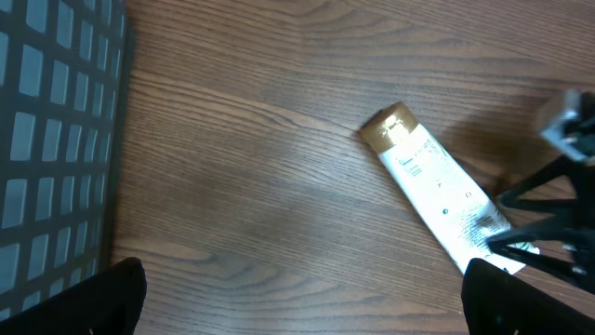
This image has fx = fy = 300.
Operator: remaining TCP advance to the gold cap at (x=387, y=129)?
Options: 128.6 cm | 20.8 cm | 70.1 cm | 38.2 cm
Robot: 20.8 cm
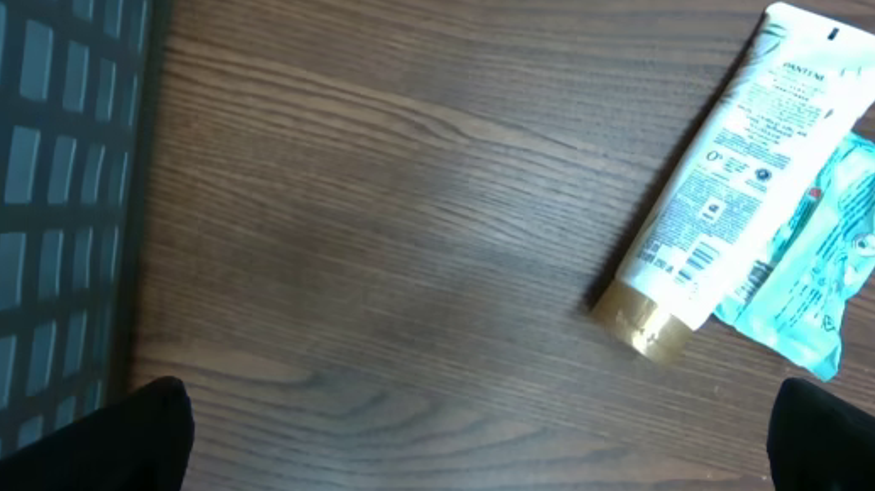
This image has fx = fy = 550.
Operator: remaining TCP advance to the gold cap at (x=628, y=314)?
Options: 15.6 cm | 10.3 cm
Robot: 15.6 cm
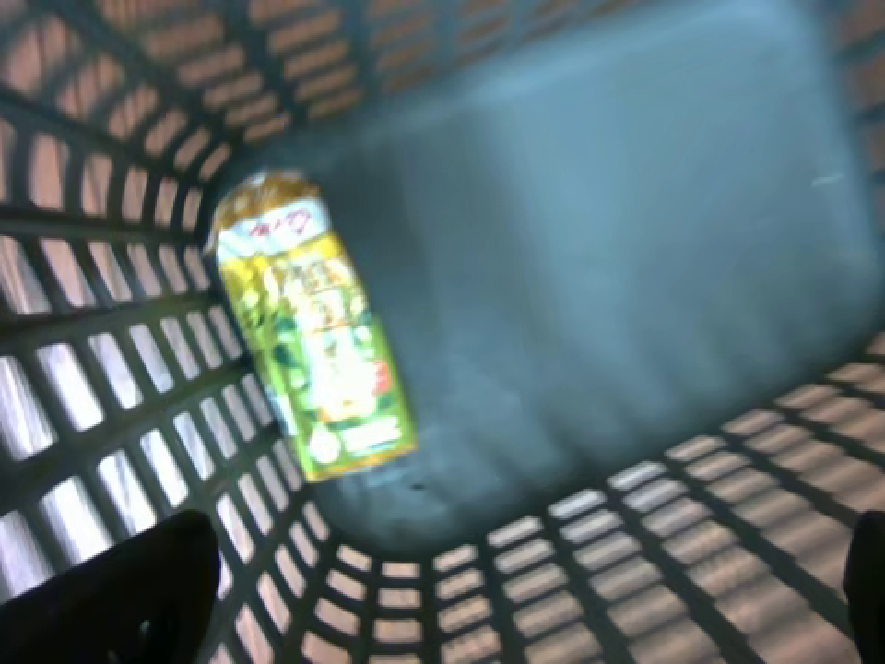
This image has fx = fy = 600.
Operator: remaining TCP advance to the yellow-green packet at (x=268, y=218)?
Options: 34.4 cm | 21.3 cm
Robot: 21.3 cm
